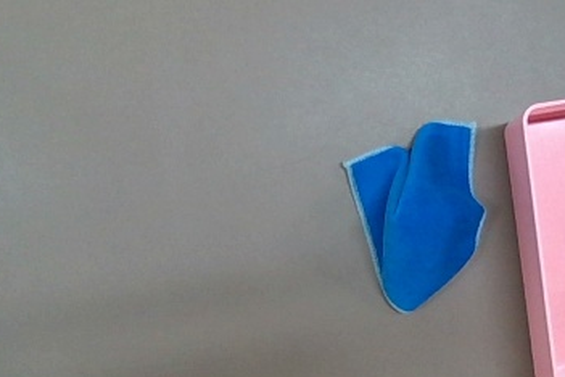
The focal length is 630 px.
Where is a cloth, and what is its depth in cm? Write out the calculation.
Pixel: (417, 213)
Endpoints: (409, 146), (450, 281)
Span in the image = sqrt((450 - 409)**2 + (281 - 146)**2) = 141 px
Actual span ~ 14.7 cm
Distance = focal length * actual span / span in the image = 630 * 14.7 / 141 = 65.7 cm
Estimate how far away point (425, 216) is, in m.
0.618
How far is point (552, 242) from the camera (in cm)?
67.1
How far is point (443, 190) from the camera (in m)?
0.633
